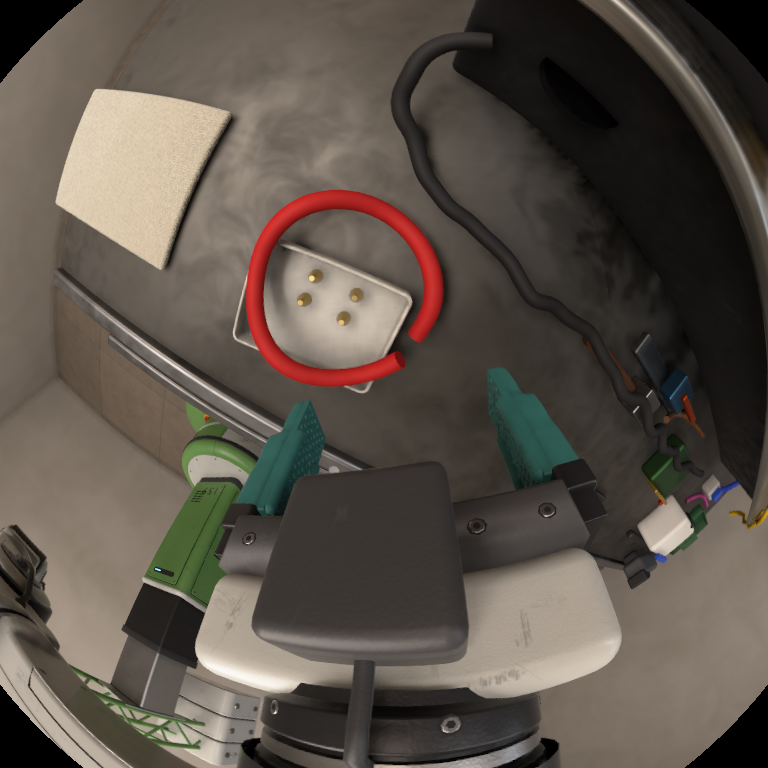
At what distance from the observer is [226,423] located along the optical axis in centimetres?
54.3

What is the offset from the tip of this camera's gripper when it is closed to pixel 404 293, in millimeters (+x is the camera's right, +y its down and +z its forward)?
(12, -105, 133)

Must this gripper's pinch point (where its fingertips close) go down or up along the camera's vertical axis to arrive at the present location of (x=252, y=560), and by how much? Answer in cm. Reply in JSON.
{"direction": "down", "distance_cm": 3.4}

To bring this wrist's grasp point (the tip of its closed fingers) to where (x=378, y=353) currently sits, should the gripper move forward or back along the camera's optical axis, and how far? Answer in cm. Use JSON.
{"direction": "forward", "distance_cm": 18.9}

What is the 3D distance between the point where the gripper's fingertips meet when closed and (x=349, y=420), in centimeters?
25.2

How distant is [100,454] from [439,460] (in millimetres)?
2210

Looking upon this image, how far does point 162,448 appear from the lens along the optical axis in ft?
4.991

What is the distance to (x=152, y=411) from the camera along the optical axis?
137.6 cm

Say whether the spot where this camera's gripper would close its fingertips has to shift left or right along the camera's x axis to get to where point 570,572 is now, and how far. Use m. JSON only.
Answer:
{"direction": "right", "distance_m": 0.028}

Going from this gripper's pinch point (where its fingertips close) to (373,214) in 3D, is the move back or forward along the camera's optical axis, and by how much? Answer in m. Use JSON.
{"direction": "forward", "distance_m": 0.098}

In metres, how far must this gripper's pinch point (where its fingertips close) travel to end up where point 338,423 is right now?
0.259

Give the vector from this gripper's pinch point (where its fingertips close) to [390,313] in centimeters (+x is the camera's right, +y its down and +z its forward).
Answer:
(-0.2, -9.1, 16.6)

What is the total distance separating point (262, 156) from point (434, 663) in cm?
39.0

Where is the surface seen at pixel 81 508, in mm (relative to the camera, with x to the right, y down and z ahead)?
(-1812, 746, 966)

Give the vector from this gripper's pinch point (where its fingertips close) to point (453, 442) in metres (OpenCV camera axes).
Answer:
(0.091, 0.072, 0.255)

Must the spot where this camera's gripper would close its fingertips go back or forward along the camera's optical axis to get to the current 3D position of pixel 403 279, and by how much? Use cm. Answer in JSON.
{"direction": "forward", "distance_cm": 14.9}

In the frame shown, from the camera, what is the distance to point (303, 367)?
0.984 feet

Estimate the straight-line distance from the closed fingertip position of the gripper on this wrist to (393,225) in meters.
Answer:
0.200

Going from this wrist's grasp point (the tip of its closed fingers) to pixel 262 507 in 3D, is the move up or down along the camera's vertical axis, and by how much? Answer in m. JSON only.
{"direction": "down", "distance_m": 0.032}

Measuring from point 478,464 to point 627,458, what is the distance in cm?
33.7
